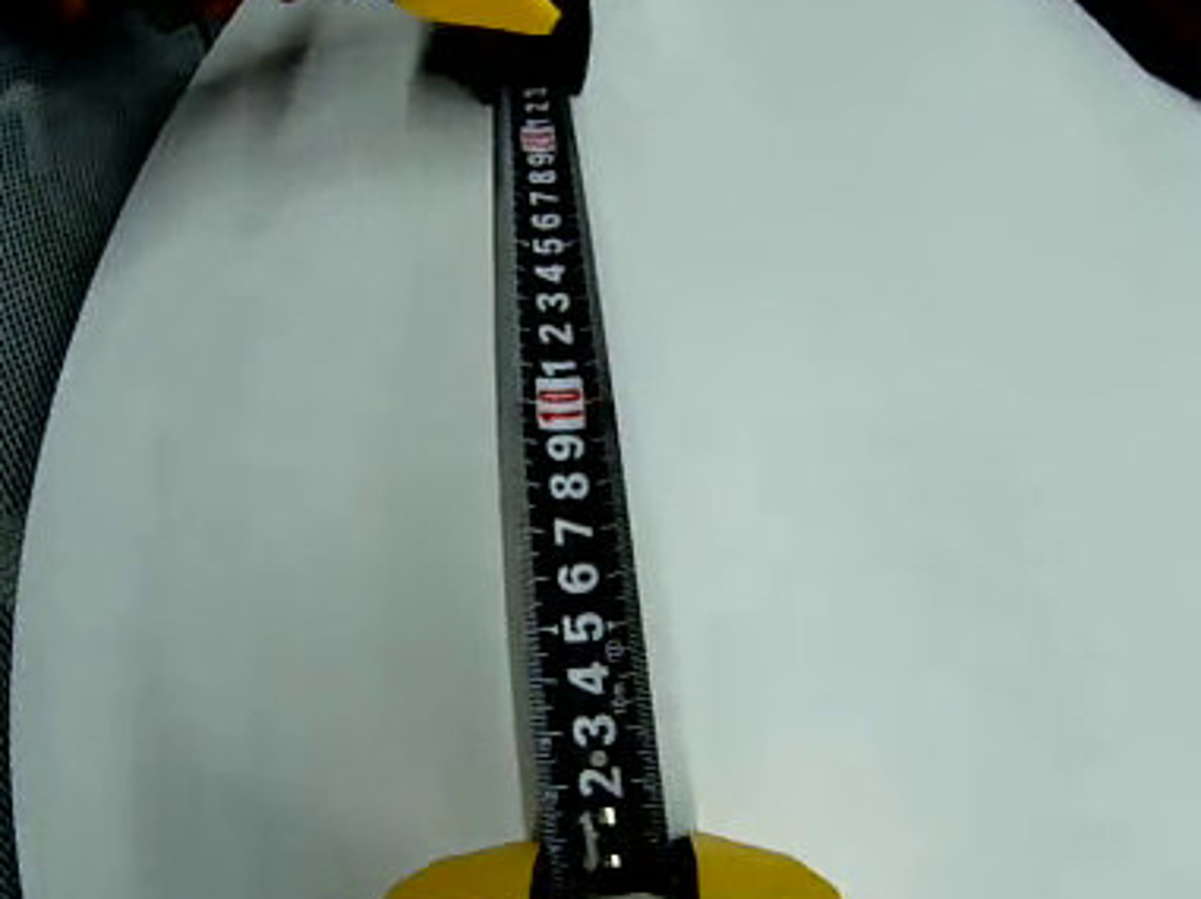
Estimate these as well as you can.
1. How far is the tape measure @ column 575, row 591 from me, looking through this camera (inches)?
Its depth is about 4.7 in.
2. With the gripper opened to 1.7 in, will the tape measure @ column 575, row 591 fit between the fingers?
Yes.
